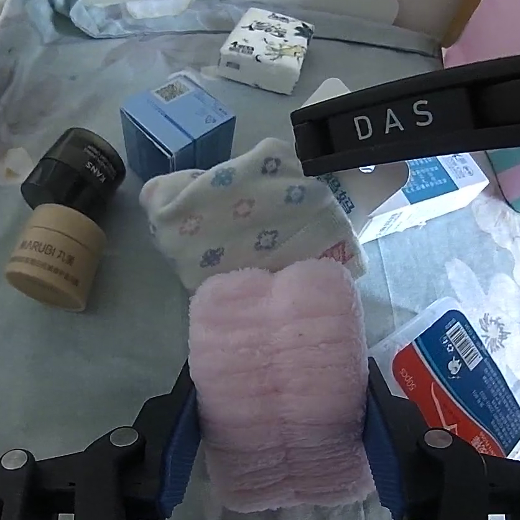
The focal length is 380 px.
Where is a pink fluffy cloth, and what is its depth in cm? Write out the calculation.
Pixel: (276, 344)
Edge pixels: (197, 393), (367, 378)
Apparent span = sqrt((367 - 197)^2 + (393 - 378)^2) = 171 px
Actual span ≈ 4.7 cm
Distance = focal length * actual span / apparent span = 380 * 4.7 / 171 = 10.4 cm
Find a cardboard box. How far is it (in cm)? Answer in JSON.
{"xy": [176, 128], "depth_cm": 15.5}
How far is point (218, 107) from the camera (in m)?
0.164
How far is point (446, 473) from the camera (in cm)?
6.5
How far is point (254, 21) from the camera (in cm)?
22.7
